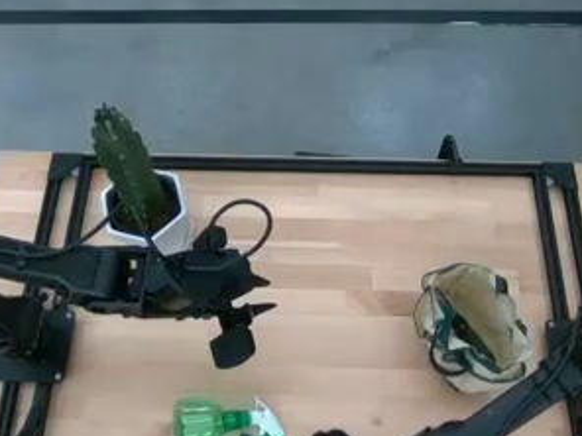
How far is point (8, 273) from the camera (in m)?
0.71
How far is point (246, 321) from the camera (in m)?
0.83
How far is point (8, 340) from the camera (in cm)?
90.2
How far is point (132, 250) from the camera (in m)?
0.75
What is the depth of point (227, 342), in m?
0.81
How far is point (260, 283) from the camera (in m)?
0.90
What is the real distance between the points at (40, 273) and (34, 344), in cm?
25.7
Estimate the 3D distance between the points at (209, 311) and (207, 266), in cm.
10.7
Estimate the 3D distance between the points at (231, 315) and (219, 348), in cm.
4.7
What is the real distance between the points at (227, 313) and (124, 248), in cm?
16.6
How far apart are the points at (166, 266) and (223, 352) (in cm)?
17.1
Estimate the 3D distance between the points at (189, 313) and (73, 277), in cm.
15.4
